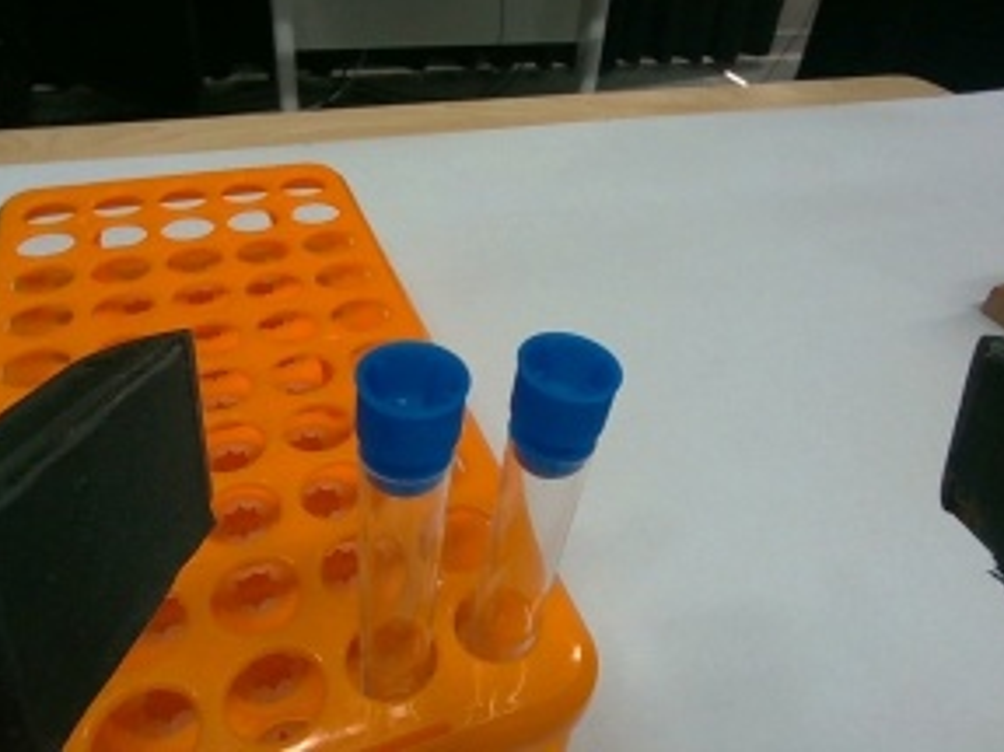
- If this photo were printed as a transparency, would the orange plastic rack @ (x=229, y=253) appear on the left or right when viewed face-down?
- Right
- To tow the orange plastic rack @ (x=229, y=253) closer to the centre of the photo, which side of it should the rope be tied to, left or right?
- Right
